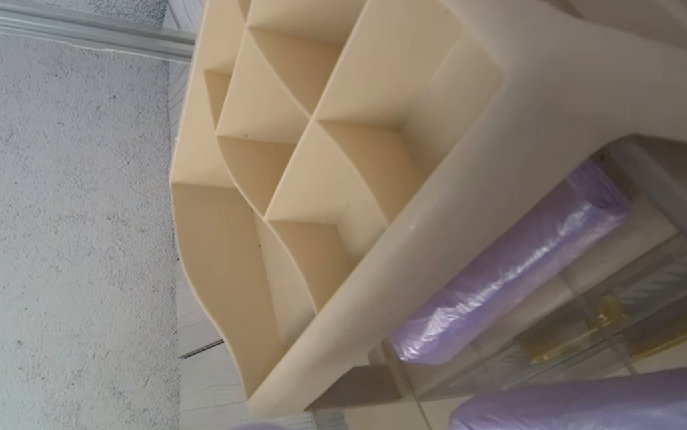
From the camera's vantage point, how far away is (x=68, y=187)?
21.21 inches

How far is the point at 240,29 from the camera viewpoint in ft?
0.66

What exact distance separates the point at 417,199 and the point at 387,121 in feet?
0.13

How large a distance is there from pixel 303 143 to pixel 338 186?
2.7cm

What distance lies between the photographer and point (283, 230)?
18.7 centimetres

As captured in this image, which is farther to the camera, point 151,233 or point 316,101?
point 151,233

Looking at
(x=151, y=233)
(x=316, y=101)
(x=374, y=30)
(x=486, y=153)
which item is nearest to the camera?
(x=486, y=153)

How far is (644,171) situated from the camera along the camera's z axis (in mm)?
116

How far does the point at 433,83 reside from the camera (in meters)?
0.15

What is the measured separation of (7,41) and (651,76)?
68.9 cm

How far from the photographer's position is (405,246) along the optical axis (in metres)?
0.14

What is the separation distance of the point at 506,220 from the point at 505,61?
0.04 meters

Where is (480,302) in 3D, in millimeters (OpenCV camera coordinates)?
(54, 34, 198)

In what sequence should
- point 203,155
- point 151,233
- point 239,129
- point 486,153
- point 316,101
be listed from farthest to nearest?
point 151,233 → point 203,155 → point 239,129 → point 316,101 → point 486,153

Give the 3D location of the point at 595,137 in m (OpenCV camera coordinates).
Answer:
(0.056, -0.017, 0.118)

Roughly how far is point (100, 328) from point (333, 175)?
19.35 inches

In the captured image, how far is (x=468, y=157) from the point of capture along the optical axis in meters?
0.12

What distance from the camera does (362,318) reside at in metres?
0.17

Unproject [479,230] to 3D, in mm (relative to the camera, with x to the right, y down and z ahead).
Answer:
(36, 4, 136)

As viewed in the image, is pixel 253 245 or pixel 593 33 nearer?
pixel 593 33

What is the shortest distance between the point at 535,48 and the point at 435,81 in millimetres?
44

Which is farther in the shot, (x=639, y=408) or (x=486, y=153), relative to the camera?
(x=639, y=408)

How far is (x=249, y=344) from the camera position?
244 millimetres
